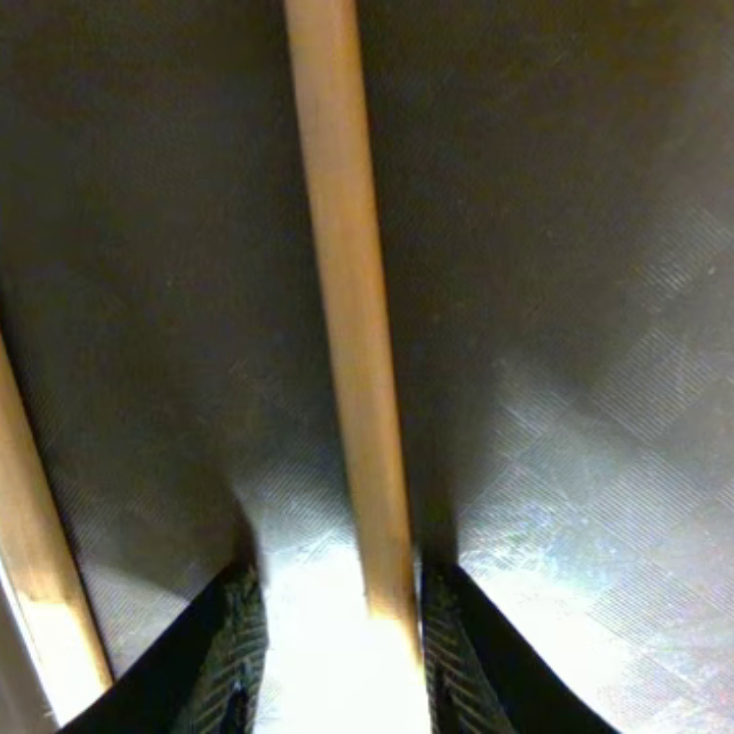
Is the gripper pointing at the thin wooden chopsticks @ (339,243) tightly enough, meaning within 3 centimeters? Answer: No.
